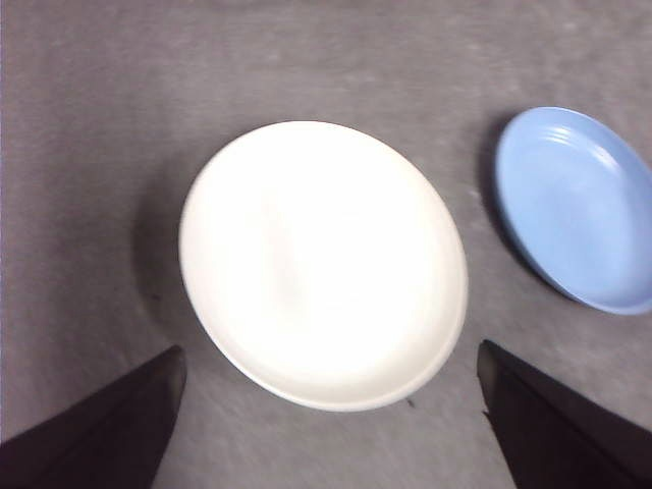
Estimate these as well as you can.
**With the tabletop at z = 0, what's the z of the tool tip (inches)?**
7.3

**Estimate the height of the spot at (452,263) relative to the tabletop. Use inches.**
0.7

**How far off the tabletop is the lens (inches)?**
12.0

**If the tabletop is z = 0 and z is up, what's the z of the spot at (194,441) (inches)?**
0.0

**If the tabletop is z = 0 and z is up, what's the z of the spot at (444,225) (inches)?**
0.8

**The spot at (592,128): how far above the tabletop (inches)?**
0.6

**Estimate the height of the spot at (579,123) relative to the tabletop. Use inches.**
0.6

